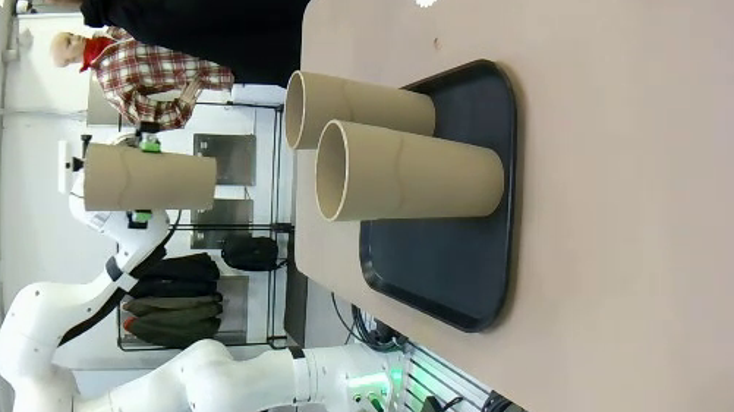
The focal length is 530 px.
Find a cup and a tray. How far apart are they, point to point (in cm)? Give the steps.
Cup: pixel (374, 173), depth ≈ 40.7 cm
Tray: pixel (443, 266), depth ≈ 56.4 cm
Gap across the image ≈ 12.0 cm
Depth gap = 56.4 - 40.7 = 15.7 cm
Total distance = √(gap across the image² + depth gap²) = √(12.0² + 15.7²) = 19.8 cm
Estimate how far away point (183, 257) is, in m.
4.02
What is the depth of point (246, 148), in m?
4.19
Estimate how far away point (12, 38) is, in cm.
376.7
